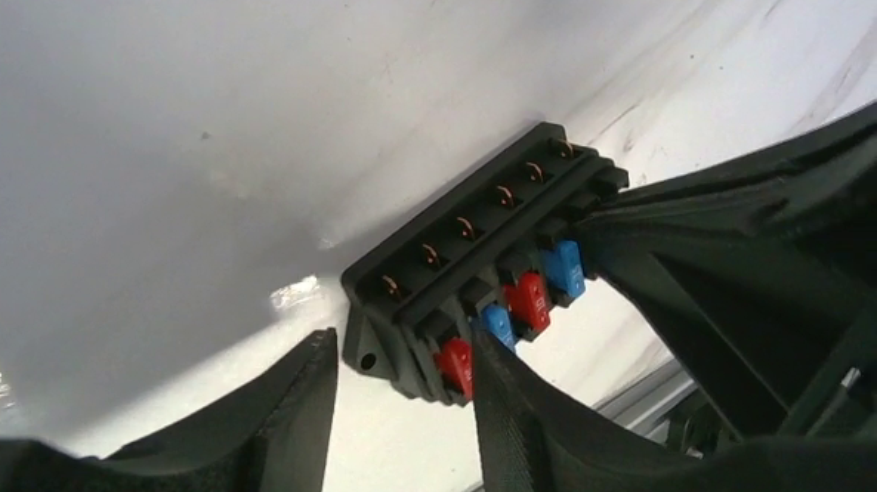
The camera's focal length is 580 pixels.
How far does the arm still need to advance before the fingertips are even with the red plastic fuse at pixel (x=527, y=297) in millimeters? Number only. 15
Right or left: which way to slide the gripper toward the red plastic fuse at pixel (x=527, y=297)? right
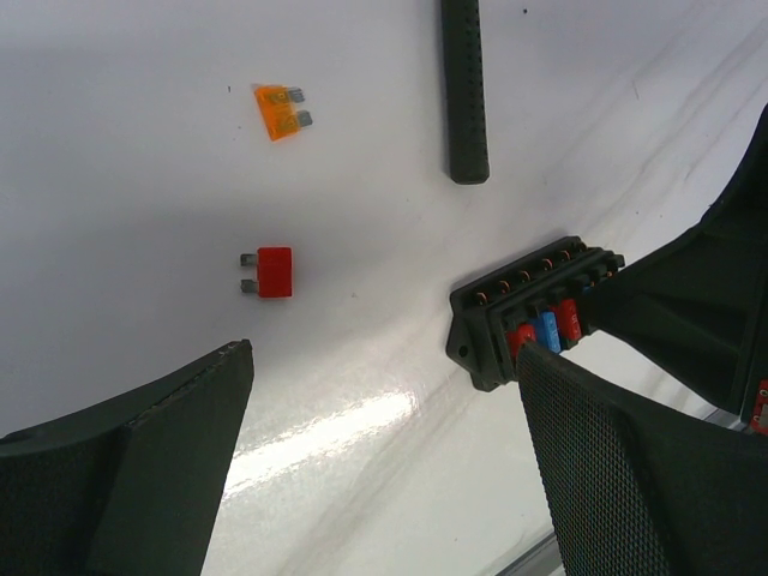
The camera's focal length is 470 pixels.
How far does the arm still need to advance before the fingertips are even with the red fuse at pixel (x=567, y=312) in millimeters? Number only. 48
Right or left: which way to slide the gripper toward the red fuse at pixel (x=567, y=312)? right
